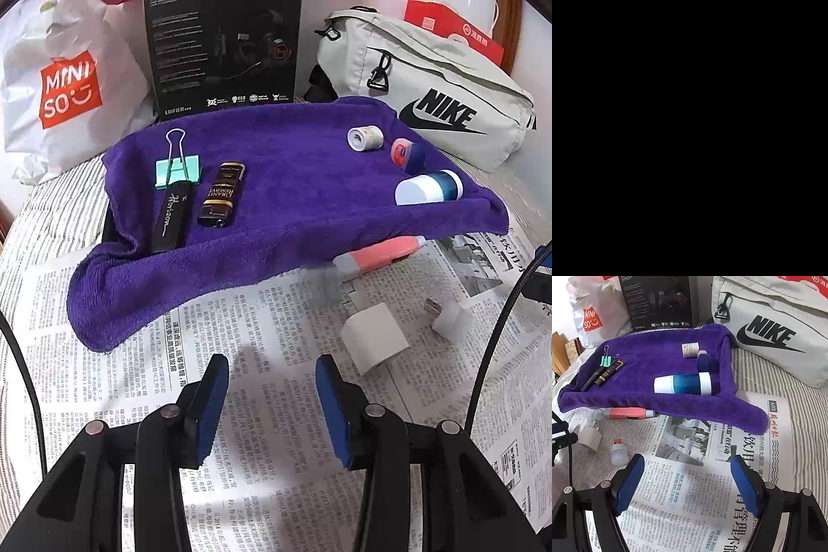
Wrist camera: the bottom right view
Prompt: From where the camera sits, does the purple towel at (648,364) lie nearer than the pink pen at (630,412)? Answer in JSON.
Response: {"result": false}

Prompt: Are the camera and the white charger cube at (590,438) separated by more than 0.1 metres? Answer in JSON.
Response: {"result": true}

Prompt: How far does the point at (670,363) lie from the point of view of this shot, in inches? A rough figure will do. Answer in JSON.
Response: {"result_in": 10}

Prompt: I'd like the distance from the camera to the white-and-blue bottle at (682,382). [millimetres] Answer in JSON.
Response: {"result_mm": 181}

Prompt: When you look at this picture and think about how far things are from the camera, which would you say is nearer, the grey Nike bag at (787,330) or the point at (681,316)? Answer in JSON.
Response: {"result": "grey Nike bag at (787,330)"}

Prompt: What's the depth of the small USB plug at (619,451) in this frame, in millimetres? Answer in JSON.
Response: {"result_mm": 153}

